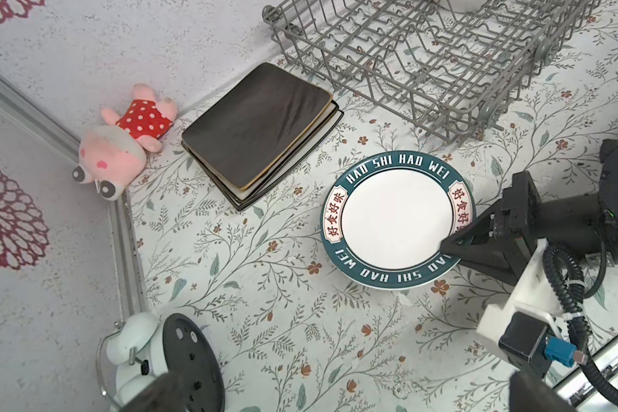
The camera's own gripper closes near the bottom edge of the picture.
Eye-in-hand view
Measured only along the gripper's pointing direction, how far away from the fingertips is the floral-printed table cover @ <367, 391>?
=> about 178 mm
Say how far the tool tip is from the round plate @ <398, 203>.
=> about 341 mm
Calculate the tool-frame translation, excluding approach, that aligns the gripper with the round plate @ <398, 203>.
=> right by 64 mm, down by 110 mm
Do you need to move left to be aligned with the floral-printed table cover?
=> no
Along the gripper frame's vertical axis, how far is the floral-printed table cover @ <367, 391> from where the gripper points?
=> down by 251 mm
